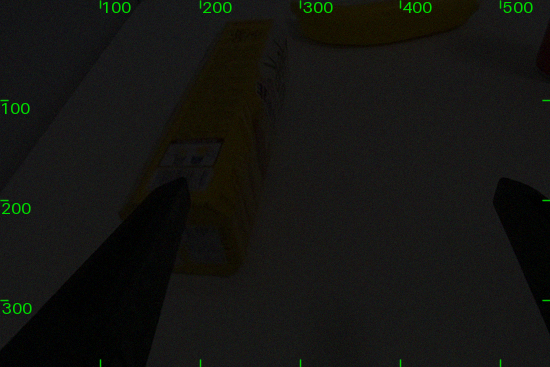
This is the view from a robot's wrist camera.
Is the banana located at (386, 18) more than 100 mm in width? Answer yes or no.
no
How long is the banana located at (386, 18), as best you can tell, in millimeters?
approximately 181 mm
